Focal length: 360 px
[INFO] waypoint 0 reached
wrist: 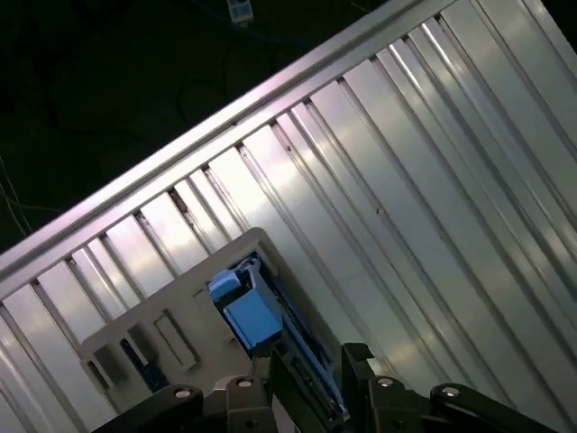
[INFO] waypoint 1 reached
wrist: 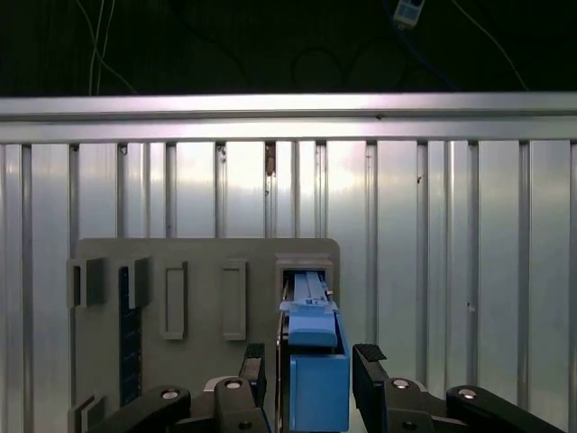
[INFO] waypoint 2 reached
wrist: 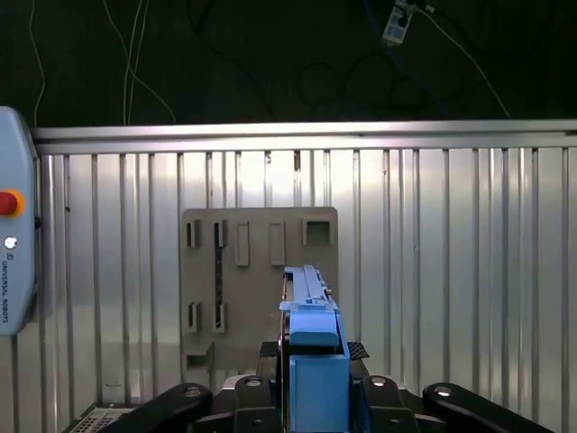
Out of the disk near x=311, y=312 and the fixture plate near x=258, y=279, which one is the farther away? the fixture plate
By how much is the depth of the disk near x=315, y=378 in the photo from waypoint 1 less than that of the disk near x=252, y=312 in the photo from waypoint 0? 5.8 cm
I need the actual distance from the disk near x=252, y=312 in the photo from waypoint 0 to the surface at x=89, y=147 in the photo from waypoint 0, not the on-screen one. ~121.4 cm
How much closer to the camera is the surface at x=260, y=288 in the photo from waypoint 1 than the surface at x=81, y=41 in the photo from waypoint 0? 90.5 cm
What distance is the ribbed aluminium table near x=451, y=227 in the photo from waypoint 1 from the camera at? ~28.2 cm
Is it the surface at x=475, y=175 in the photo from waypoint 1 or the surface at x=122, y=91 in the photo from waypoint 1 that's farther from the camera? the surface at x=122, y=91 in the photo from waypoint 1
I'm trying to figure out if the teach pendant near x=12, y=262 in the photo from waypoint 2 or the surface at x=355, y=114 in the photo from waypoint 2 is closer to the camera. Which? the teach pendant near x=12, y=262 in the photo from waypoint 2
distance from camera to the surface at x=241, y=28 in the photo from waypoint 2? ~132.2 cm
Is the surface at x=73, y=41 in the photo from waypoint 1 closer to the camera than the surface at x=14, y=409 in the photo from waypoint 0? no
